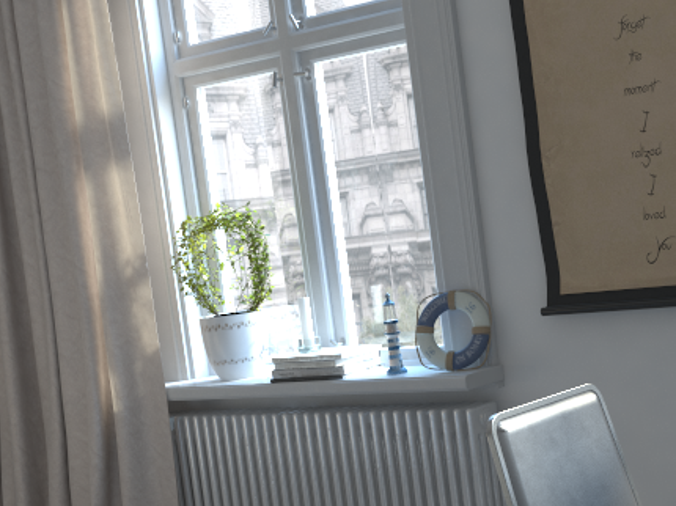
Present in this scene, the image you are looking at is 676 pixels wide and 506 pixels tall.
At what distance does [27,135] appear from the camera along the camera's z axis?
4.76 metres

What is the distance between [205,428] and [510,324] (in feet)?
3.79

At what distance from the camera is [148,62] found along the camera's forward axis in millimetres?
4725

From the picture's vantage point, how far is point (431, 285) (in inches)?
166

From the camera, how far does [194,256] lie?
15.3 ft

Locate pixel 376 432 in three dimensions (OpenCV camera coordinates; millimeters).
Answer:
(112, 524, 4051)

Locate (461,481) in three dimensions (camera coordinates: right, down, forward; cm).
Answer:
(35, 65, 391)

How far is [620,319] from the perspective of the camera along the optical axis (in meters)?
3.66

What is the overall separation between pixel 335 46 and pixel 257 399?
3.80 ft

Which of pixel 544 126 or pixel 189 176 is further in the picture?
pixel 189 176

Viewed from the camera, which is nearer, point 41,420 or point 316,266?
point 316,266

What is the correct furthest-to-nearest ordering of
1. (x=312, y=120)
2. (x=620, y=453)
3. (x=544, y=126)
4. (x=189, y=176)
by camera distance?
(x=189, y=176) > (x=312, y=120) > (x=544, y=126) > (x=620, y=453)

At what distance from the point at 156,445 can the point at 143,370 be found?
9.8 inches

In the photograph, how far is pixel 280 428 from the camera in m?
4.31

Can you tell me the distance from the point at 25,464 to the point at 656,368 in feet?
7.48

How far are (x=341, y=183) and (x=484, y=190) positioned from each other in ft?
2.08

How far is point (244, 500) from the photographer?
4.43m

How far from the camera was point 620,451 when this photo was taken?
9.52 ft

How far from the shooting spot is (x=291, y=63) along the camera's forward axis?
4.42 m

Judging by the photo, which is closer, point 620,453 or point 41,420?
point 620,453

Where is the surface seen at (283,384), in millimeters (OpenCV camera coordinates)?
(-161, 395, 4220)

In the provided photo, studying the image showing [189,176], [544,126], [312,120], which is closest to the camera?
[544,126]

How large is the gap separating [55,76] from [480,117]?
1482 mm
